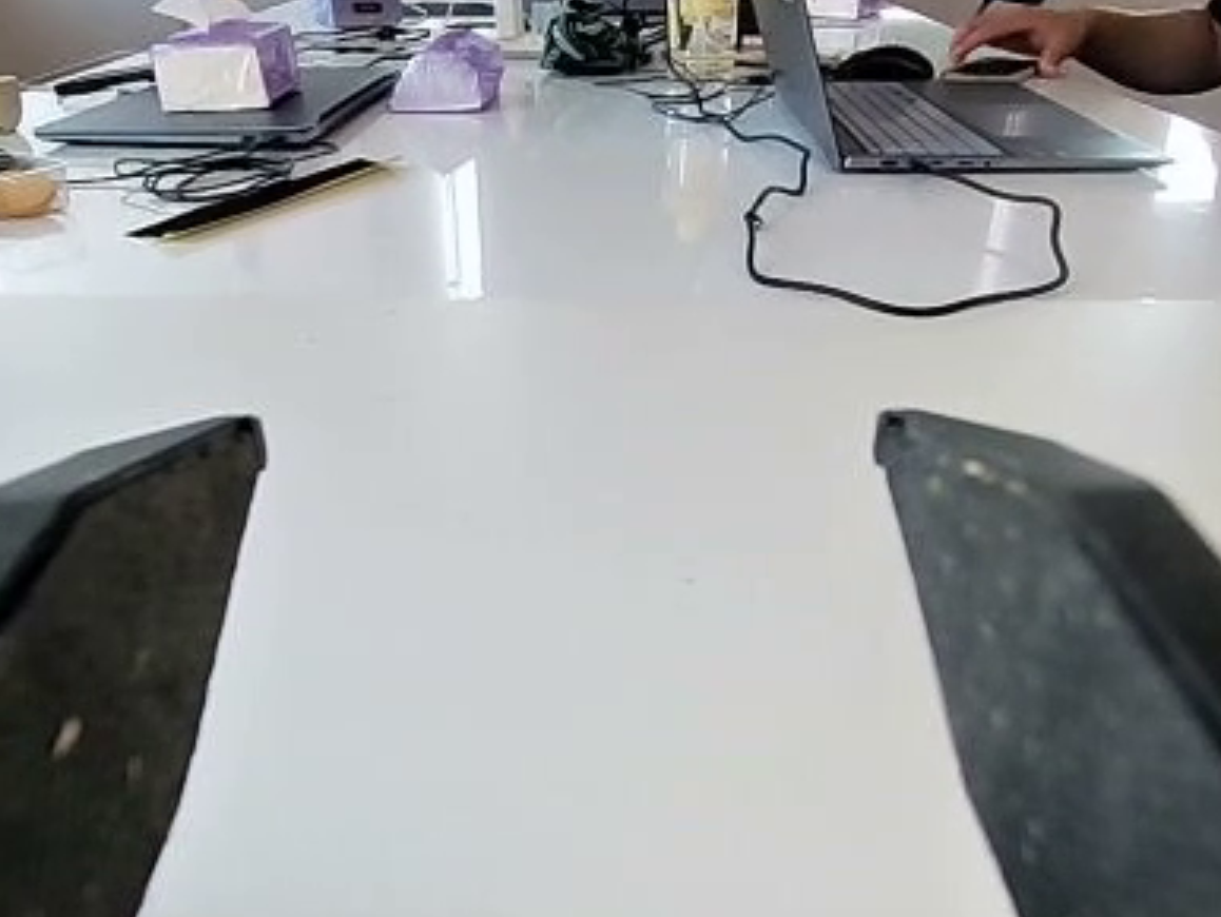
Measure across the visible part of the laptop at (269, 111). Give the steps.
True span ≈ 30.1 cm
Edge pixels: (56, 142), (388, 94)
Apparent span = √((388 − 56)² + (142 − 94)²) = 335 px
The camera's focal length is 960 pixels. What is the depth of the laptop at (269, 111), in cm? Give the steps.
Distance from the camera = focal length × true span ÷ apparent span = 960 × 30.1 ÷ 335 = 86.3 cm
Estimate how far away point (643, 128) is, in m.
0.86
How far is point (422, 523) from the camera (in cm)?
31.4
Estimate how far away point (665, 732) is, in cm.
23.5
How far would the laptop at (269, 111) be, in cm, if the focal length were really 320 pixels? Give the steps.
Distance from the camera = focal length × true span ÷ apparent span = 320 × 30.1 ÷ 335 = 28.8 cm
